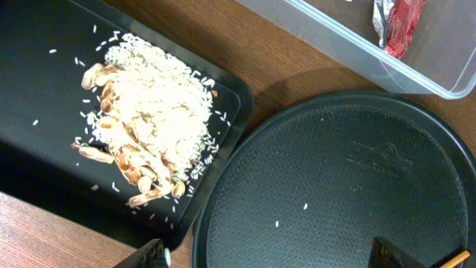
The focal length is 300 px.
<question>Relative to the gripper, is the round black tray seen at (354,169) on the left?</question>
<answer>no</answer>
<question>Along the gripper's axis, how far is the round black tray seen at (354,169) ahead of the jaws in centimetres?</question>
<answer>23.6 cm</answer>
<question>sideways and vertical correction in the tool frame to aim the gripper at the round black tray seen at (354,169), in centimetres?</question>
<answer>9.8 cm to the right and 10.7 cm down</answer>
